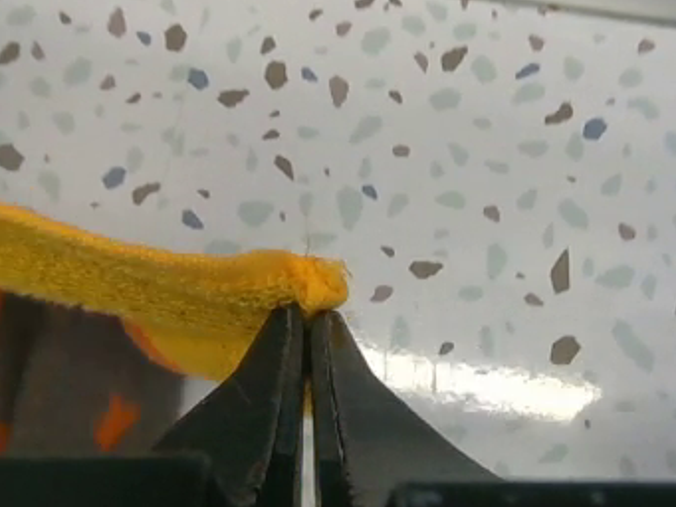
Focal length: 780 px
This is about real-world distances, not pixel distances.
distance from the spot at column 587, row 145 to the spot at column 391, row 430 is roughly 16.6 inches
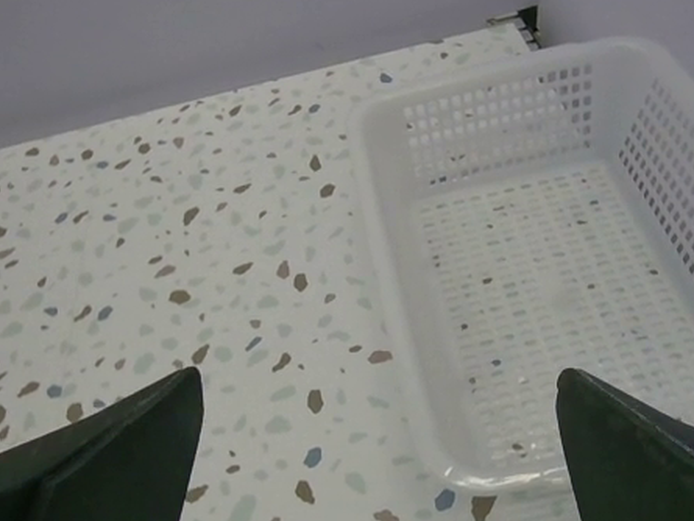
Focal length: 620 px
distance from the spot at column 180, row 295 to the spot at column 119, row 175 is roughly 8.0 inches
